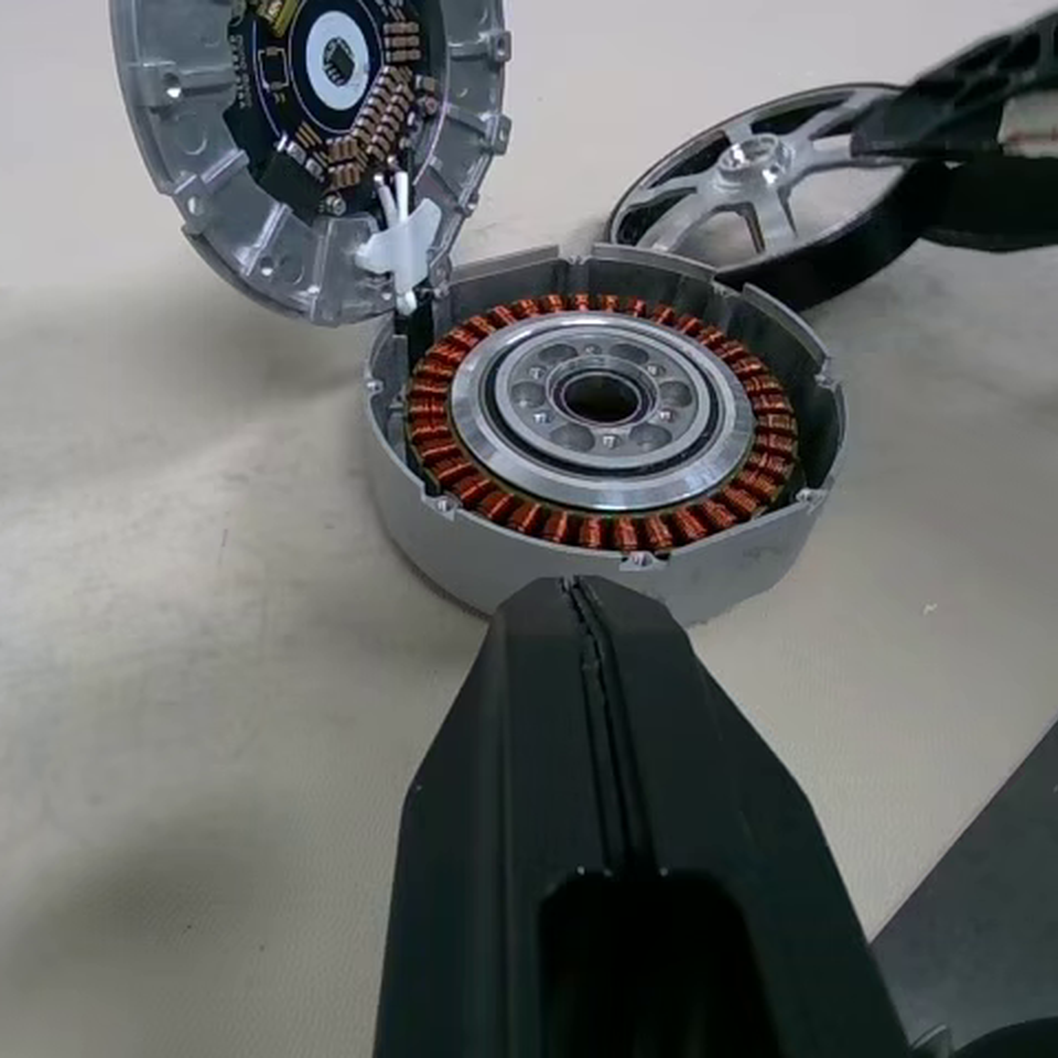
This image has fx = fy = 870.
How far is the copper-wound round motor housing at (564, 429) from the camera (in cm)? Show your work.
True size ~ 9.0 cm
Edge pixels: (371, 419), (839, 445)
Size in the image = sqrt((839 - 371)**2 + (445 - 419)**2) = 469 px
Depth = focal length * true size / size in the image = 870 * 9.0 / 469 = 16.7 cm
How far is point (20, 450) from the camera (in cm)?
18.9
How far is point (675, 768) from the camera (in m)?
0.06
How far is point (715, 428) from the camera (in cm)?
16.6
